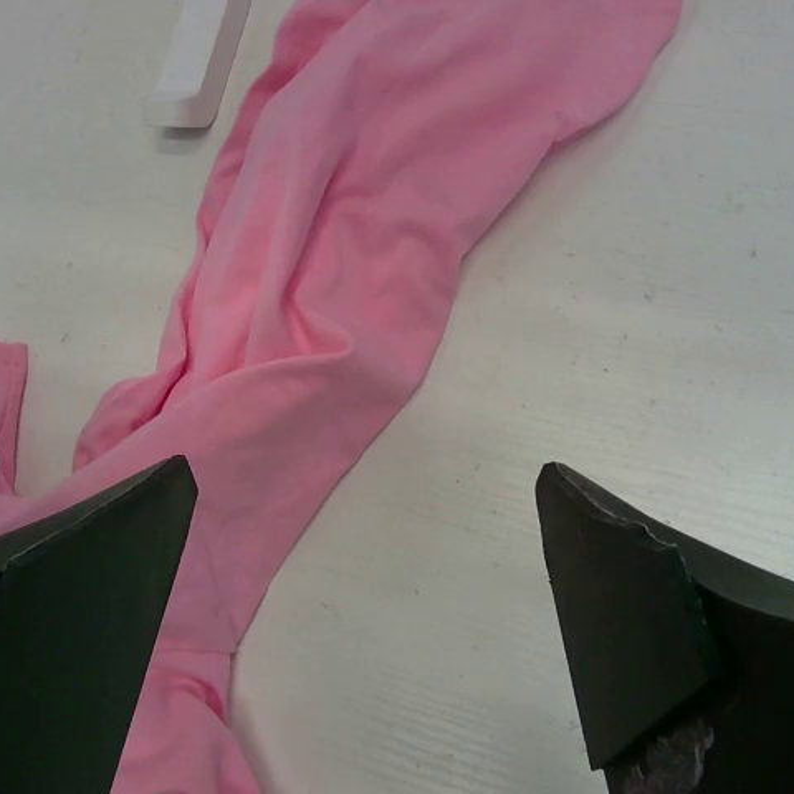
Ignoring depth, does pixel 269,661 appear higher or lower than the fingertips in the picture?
Lower.
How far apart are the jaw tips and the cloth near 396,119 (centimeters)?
20.8 cm.
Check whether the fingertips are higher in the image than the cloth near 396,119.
No.
